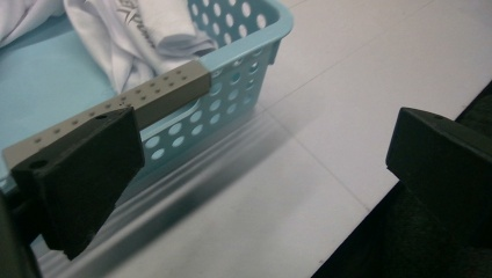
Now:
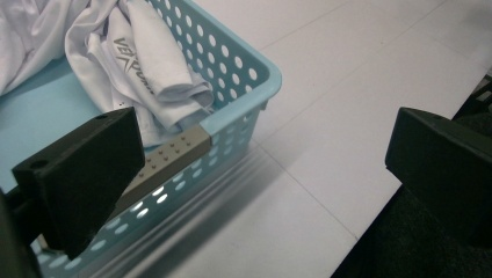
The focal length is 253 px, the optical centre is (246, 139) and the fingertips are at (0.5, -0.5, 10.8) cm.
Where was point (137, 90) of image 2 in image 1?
[138, 44]
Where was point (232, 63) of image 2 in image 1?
[239, 11]
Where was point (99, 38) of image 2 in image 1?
out of view
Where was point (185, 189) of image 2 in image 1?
[184, 148]
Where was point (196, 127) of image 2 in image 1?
[194, 62]
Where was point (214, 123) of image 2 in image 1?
[214, 59]
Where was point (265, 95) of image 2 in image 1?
[274, 35]
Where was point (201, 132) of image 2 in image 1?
[199, 67]
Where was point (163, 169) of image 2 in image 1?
[153, 101]
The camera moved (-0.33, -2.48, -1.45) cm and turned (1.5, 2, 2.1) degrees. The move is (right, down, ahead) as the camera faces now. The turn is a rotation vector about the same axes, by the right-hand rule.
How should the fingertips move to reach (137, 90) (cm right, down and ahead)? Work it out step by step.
In image 1: (138, 44)
Lens distortion: small
Corrected for the turn = (138, 44) rotated by (-1.5, -2, -2.1) degrees = (125, 54)
Parallax in y = 54 - 90 = -36 px
Pixels from centre = 54 - 139 = -85 px
Depth = (focal length * move down - pixels from centre * move ahead) / parallax = (253 * (-2.48) - (-85) * (-1.45)) / (-36) = (-627.44 - 123.25) / (-36) = -750.69 / (-36) = 20.9 cm
Right of the camera = (x - centre x) * depth / focal length = (137 - 246) * 20.9 / 253 = -9.0 cm
Down from the camera = (y - centre y) * depth / focal length = (90 - 139) * 20.9 / 253 = -4.0 cm
Offset = (right, down, depth) - fingertips = (-9.0, -4.0, 20.9) - (0.5, -0.5, 10.8) = (-9.5, -3.5, 10.1) cm
Would closing now pinch that exact spot? no
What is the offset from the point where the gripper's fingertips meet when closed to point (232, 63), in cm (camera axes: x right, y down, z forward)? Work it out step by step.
In image 1: (239, 11)
Lens distortion: small
Corrected for the turn = (239, 11) rotated by (-1.5, -2, -2.1) degrees = (226, 19)
Parallax in y = 19 - 63 = -44 px
Pixels from centre = 19 - 139 = -120 px
Depth = (focal length * move down - pixels from centre * move ahead) / parallax = (253 * (-2.48) - (-120) * (-1.45)) / (-44) = (-627.44 - 174) / (-44) = -801.44 / (-44) = 18.2 cm
Right of the camera = (x - centre x) * depth / focal length = (232 - 246) * 18.2 / 253 = -1.0 cm
Down from the camera = (y - centre y) * depth / focal length = (63 - 139) * 18.2 / 253 = -5.5 cm
Offset = (right, down, depth) - fingertips = (-1.0, -5.5, 18.2) - (0.5, -0.5, 10.8) = (-1.5, -5.0, 7.4) cm
Would closing now pinch that exact spot? no
